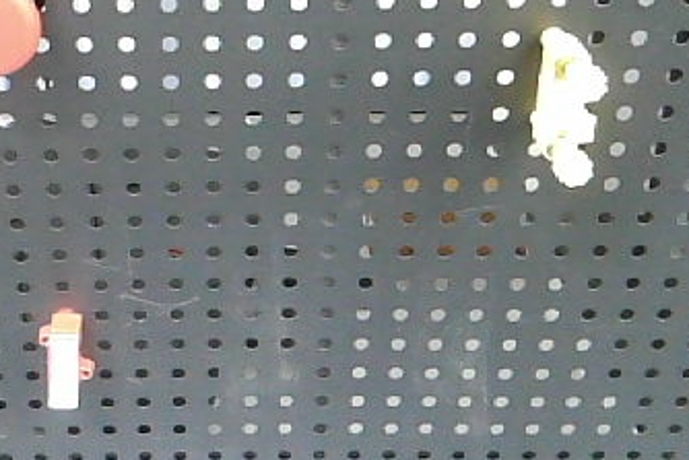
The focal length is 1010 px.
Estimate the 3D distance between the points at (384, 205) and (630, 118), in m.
0.10
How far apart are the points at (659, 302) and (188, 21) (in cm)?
23.5
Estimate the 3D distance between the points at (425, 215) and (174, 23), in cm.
12.9
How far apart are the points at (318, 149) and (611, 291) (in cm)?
14.5
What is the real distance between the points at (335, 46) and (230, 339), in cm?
14.1
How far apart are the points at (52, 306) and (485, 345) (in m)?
0.19
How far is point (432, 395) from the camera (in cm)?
45.1
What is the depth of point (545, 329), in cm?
43.5
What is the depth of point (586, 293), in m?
0.43
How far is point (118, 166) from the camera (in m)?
0.40
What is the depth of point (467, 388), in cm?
45.0
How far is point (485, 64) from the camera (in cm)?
38.0
